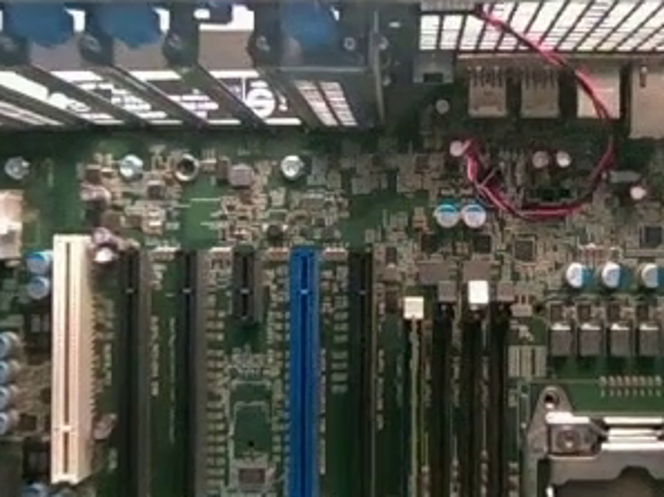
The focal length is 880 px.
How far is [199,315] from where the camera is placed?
31.2 cm

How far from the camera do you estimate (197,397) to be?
0.31 metres

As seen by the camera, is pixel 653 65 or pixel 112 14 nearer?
pixel 112 14

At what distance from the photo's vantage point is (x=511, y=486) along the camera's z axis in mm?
309

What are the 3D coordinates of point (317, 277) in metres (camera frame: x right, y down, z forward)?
(-0.005, 0.010, 0.314)

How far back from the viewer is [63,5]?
20.4cm

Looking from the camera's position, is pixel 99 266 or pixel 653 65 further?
pixel 99 266

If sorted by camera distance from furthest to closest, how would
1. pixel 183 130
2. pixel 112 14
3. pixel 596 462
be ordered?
pixel 183 130, pixel 596 462, pixel 112 14

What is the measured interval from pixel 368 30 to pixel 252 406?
0.527 feet

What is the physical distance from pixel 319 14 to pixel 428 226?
0.13m

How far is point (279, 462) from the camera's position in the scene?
317 millimetres

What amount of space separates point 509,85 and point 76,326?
17.1cm

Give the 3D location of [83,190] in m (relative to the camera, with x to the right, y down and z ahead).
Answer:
(-0.087, -0.020, 0.314)

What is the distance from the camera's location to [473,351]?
0.31 m

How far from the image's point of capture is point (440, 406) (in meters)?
0.31

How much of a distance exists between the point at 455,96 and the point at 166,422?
15.6cm

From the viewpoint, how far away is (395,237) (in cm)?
31.4

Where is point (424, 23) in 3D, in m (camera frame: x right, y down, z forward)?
(0.026, -0.063, 0.242)

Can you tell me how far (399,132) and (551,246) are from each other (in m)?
0.07

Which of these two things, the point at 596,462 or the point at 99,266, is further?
the point at 99,266

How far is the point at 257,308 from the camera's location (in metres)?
0.31

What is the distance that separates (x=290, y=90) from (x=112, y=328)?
0.13m

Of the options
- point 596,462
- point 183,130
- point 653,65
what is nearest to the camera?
point 653,65
